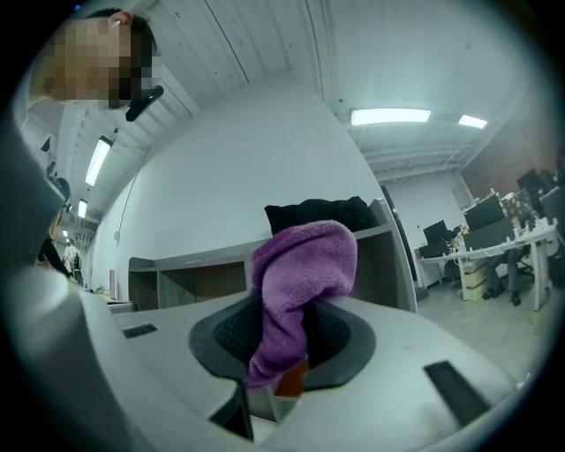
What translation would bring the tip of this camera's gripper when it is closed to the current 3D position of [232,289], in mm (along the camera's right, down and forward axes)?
(-140, 146, 253)

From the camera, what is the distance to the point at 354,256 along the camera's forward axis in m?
0.094

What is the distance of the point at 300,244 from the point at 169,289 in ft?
1.472

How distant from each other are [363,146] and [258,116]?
1893 mm

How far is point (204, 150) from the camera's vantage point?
0.635 meters

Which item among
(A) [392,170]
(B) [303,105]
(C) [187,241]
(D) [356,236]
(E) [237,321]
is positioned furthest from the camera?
(A) [392,170]

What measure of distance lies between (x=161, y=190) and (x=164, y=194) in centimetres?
8.1

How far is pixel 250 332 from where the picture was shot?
7.3 centimetres

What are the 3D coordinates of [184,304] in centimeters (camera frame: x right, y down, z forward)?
(-31.5, 26.3, 33.1)

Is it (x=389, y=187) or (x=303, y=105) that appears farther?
(x=389, y=187)

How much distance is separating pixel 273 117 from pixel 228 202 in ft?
1.591

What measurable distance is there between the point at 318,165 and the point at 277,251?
0.398 metres

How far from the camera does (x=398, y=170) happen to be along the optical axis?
2.228 m

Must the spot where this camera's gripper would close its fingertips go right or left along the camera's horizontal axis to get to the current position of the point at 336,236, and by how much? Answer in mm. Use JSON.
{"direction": "right", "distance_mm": 48}

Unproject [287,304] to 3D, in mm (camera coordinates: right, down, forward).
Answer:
(3, 52, 77)

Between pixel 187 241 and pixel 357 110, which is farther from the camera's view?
pixel 357 110

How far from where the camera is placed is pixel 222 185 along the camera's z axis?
0.498 meters

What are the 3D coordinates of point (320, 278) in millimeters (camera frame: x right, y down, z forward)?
(26, 37, 82)

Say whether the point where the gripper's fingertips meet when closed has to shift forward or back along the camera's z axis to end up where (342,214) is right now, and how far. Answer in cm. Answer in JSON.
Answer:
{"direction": "forward", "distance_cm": 14.6}

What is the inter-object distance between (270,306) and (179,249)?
1.902 feet

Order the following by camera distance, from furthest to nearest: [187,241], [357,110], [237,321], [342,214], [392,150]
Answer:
[392,150] → [357,110] → [187,241] → [342,214] → [237,321]

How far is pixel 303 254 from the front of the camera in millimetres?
90

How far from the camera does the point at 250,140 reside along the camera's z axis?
0.542 meters

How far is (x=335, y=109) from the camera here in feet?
3.956

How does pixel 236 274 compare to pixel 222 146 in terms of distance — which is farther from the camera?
pixel 222 146

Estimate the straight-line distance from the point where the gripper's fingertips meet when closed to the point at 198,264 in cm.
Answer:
23.3

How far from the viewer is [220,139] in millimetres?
625
